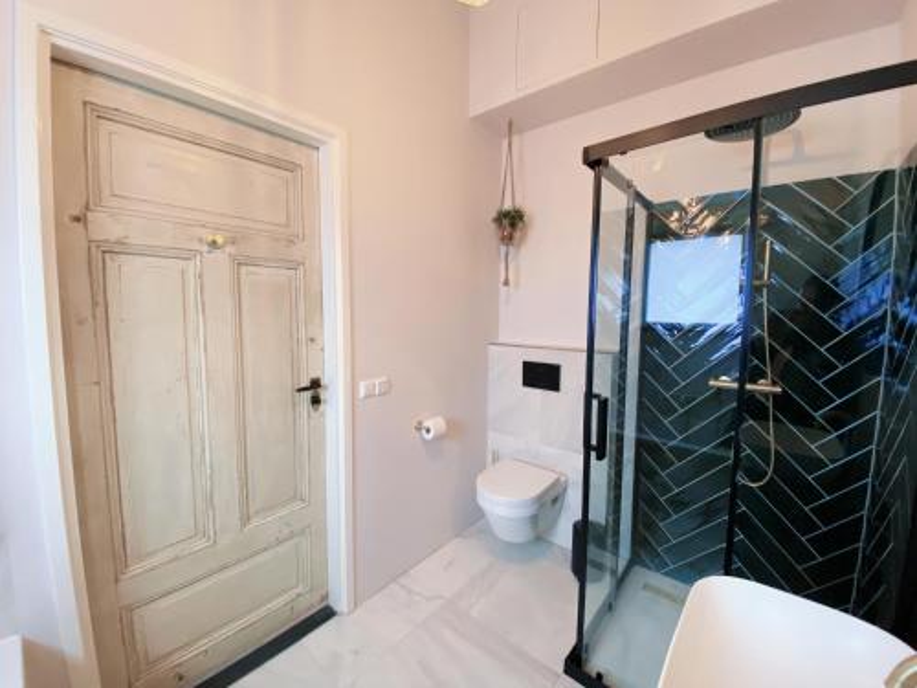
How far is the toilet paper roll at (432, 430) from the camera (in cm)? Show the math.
Endpoints: (418, 432), (447, 423)
True size ≈ 16.3 cm
Apparent size = √((447 − 418)² + (432 − 423)²) = 30 px
Focal length ≈ 400 px
Depth = focal length × true size ÷ apparent size = 400 × 16.3 ÷ 30 = 217.3 cm
